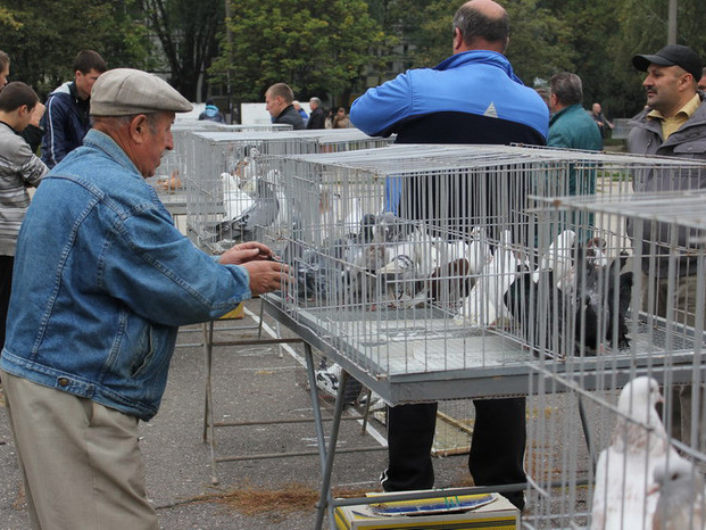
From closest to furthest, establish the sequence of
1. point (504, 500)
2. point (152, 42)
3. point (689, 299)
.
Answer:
point (504, 500) < point (689, 299) < point (152, 42)

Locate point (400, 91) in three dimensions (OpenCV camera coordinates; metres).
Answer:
(0.23, -0.84, 4.48)

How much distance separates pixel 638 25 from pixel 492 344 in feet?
106

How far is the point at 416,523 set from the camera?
11.6ft

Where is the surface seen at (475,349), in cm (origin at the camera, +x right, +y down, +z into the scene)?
(44, 30, 330)

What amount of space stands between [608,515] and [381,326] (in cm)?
132

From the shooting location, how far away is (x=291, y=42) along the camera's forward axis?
3557 cm

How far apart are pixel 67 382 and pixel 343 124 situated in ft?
83.4

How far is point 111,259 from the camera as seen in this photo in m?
2.72

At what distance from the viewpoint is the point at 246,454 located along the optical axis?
5.63 meters

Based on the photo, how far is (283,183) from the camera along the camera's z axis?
413cm

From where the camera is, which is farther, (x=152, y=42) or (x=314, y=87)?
(x=152, y=42)

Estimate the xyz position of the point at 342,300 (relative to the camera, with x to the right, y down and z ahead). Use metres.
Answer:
(-0.04, 0.13, 3.44)

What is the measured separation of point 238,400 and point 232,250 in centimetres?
341

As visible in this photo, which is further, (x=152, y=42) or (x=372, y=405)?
(x=152, y=42)

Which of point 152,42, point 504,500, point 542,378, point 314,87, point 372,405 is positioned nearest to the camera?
point 542,378

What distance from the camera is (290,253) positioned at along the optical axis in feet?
12.8

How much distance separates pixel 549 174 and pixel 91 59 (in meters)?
4.55

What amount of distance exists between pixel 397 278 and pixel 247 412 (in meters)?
3.34

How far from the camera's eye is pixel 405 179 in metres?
3.57

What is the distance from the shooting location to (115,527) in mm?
2828

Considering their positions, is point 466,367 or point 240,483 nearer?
point 466,367

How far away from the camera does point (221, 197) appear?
232 inches
